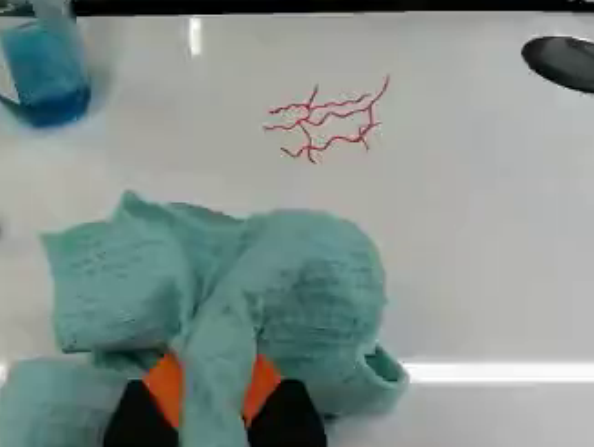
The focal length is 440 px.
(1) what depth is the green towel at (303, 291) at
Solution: 6.0 inches from the camera.
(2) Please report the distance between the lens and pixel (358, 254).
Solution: The camera is 6.3 inches from pixel (358, 254).
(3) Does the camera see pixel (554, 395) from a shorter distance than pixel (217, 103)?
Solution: yes
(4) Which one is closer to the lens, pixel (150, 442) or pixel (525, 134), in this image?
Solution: Pretty sure it's pixel (150, 442).
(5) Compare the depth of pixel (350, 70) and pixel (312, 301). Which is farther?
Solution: Pixel (350, 70), by depth.
